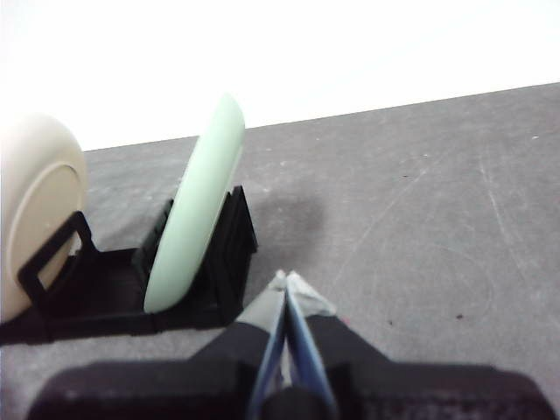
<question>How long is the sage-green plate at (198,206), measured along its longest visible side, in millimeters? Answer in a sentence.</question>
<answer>The estimated length of the sage-green plate at (198,206) is 172mm.</answer>
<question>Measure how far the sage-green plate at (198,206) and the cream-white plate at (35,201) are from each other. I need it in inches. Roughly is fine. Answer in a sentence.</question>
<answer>A string stretched from the sage-green plate at (198,206) to the cream-white plate at (35,201) would measure 7in.</answer>
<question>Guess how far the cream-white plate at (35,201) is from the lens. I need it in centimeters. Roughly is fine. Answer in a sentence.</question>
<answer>The depth of the cream-white plate at (35,201) is 33cm.</answer>
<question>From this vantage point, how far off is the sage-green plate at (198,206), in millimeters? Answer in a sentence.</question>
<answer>The z-distance from the camera to the sage-green plate at (198,206) is 257mm.</answer>
